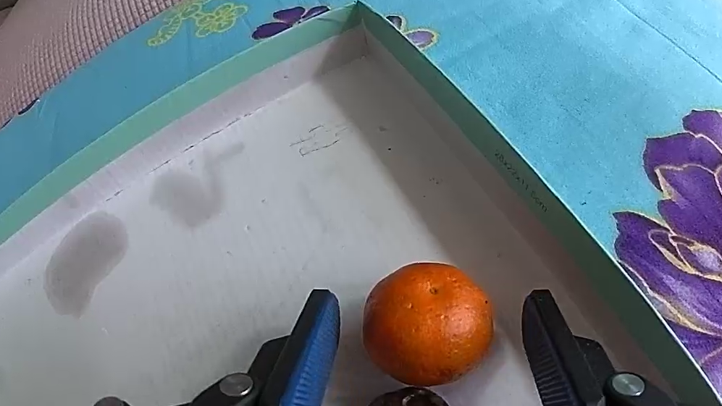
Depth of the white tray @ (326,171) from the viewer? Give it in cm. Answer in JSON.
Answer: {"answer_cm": 17.3}
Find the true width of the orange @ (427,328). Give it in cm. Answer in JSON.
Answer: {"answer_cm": 3.5}
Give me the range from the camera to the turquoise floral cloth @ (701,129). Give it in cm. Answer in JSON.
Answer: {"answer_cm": 16.4}
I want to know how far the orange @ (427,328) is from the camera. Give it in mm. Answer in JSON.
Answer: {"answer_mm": 108}
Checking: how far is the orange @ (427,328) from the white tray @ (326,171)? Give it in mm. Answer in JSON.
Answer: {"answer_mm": 87}
